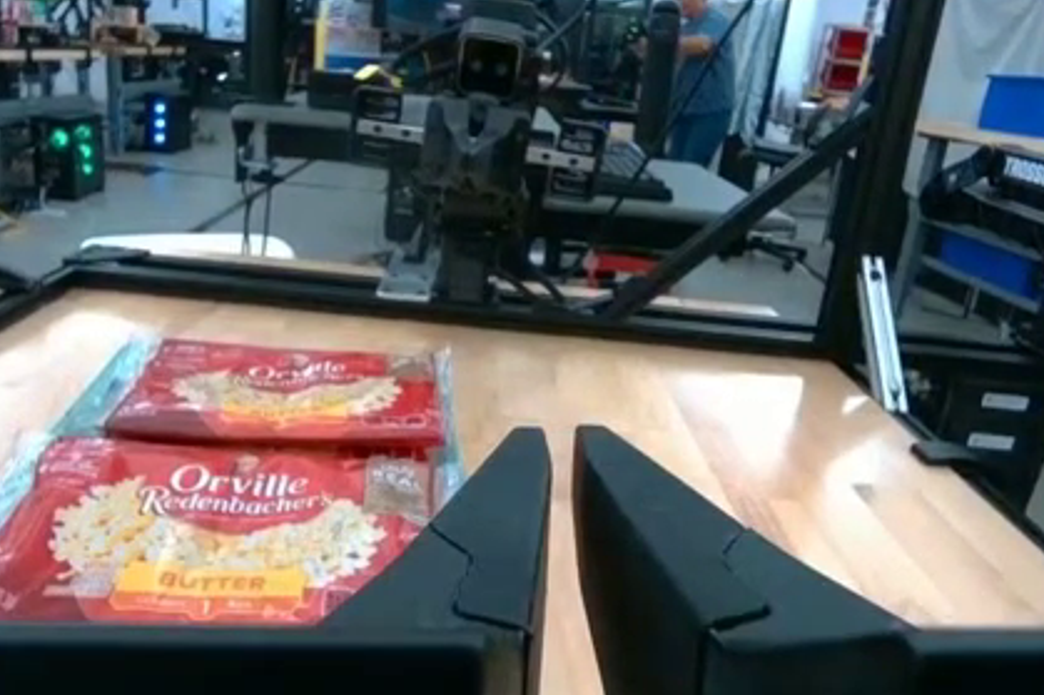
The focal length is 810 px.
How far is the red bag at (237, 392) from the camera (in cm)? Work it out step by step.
Actual span: about 15.5 cm
Edges: (129, 390), (440, 397)
Apparent span = sqrt((440 - 129)^2 + (397 - 390)^2) = 311 px
Distance = focal length * actual span / apparent span = 810 * 15.5 / 311 = 40.4 cm
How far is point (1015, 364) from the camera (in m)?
0.769
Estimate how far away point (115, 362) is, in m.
0.433
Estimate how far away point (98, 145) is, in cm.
488.5
